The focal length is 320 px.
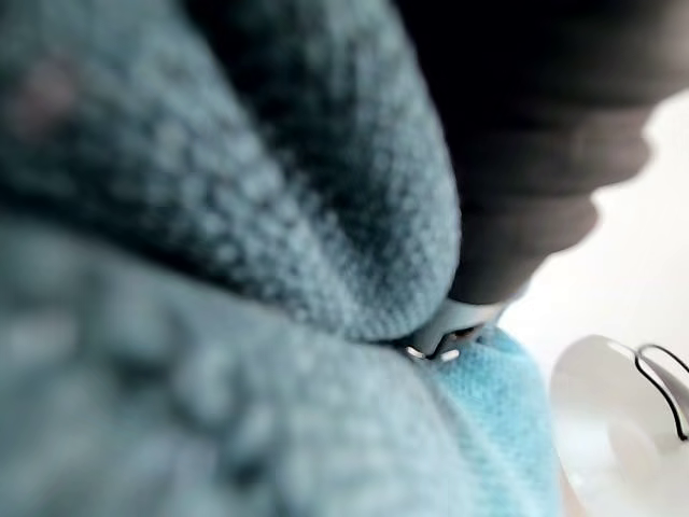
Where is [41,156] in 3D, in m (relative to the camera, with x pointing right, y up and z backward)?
(-0.037, 0.013, -0.039)

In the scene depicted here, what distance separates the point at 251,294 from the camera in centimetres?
5.5

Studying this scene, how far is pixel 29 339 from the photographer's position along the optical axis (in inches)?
1.47

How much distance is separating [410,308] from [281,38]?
53mm

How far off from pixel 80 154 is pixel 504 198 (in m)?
0.069

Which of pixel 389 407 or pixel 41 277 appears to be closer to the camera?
pixel 41 277

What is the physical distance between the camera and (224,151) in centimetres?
4.6

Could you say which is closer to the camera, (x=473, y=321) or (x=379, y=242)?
(x=379, y=242)

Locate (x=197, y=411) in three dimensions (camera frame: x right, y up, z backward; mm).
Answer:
(-21, -19, -45)

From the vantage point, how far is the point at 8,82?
1.45 inches

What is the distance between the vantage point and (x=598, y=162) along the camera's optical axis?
2.39 inches

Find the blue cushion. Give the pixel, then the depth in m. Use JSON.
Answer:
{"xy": [216, 324], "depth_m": 0.049}

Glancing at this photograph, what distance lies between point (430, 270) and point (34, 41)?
0.066 m

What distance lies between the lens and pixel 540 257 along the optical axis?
2.88 inches

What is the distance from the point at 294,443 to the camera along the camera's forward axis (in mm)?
51

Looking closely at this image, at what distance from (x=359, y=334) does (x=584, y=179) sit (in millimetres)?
53

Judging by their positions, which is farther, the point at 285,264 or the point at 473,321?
the point at 473,321

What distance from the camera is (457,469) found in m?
0.073
